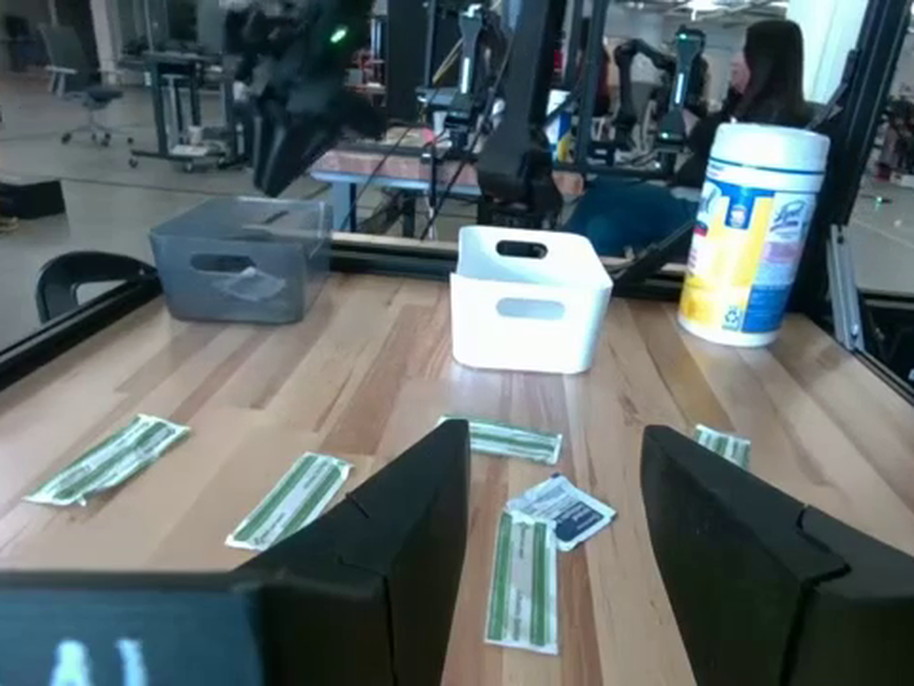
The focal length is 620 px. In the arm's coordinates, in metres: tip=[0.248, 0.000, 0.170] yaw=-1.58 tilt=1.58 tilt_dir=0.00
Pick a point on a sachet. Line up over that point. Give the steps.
Sachet: pixel (562, 513)
Where the gripper would land: below the picture
Offset right in the picture: about 0.032 m
Offset up in the picture: about 0.220 m
Picture right, in the arm's axes = (cos(yaw), sin(yaw)) = (cos(-1.58), sin(-1.58)) = (-0.009, -1.000)
Picture up, in the arm's axes = (-sin(yaw), cos(yaw)) = (1.000, -0.009)
Move = offset right * picture right + offset up * picture up = 0.032 * (-0.009, -1.000) + 0.220 * (1.000, -0.009) = (0.220, -0.034) m
Target = tip + move = (0.248, 0.000) + (0.220, -0.034) = (0.468, -0.034) m
Distance to move = sqrt(0.220^2 + (-0.034)^2) = 0.223 m
Lined up already (within 0.02 m)? 0.223 >= 0.02, so no
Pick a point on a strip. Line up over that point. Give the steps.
Strip: pixel (518, 584)
Where the gripper would land: below the picture
Offset right in the picture: about 0.006 m
Offset up in the picture: about 0.161 m
Picture right, in the arm's axes = (cos(yaw), sin(yaw)) = (cos(-1.58), sin(-1.58)) = (-0.009, -1.000)
Picture up, in the arm's axes = (-sin(yaw), cos(yaw)) = (1.000, -0.009)
Move = offset right * picture right + offset up * picture up = 0.006 * (-0.009, -1.000) + 0.161 * (1.000, -0.009) = (0.161, -0.007) m
Target = tip + move = (0.248, 0.000) + (0.161, -0.007) = (0.409, -0.007) m
Distance to move = sqrt(0.161^2 + (-0.007)^2) = 0.161 m
Lined up already (within 0.02 m)? 0.161 >= 0.02, so no
